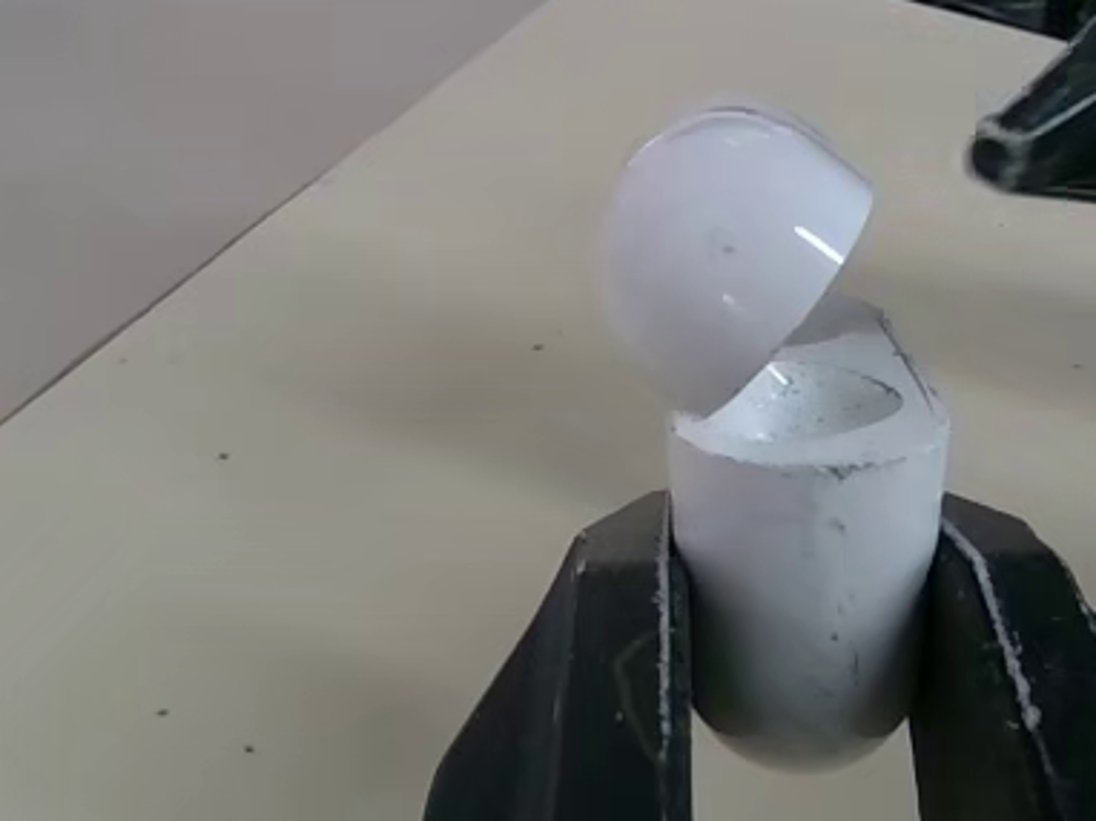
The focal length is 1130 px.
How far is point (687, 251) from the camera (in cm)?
7.5
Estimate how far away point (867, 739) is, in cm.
8.4
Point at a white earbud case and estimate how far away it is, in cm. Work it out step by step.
Location: (799, 543)
Endpoints: (717, 109), (867, 749)
Apparent size = sqrt((867 - 717)^2 + (749 - 109)^2) = 657 px
True size ≈ 4.7 cm
Distance from the camera = focal length * true size / apparent size = 1130 * 4.7 / 657 = 8.1 cm
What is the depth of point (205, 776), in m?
0.172
